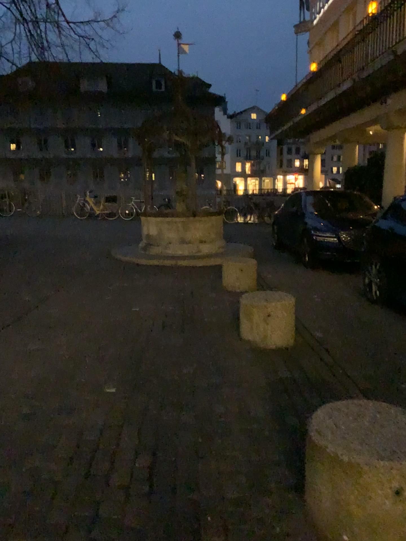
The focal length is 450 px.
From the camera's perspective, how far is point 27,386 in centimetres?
300

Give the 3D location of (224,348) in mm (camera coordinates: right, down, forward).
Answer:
(186, 712, 3789)

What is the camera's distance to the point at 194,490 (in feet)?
6.45

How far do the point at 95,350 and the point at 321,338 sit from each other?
6.60 ft

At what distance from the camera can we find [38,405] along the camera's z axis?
2729 millimetres

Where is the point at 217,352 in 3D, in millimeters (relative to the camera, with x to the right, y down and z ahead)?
(129, 727, 3684)

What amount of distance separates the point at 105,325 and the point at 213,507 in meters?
2.71

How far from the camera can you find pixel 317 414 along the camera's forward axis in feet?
5.90

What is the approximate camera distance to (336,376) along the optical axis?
127 inches

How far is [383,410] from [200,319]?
9.47ft

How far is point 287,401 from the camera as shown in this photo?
2803mm

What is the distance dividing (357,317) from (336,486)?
11.2 feet

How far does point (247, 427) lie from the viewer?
251 cm

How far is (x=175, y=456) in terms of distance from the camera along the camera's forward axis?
7.27ft

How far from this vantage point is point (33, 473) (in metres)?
2.07

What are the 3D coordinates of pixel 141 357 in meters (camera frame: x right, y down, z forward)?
(-0.48, 0.73, 3.55)

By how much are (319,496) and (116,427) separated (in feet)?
4.06
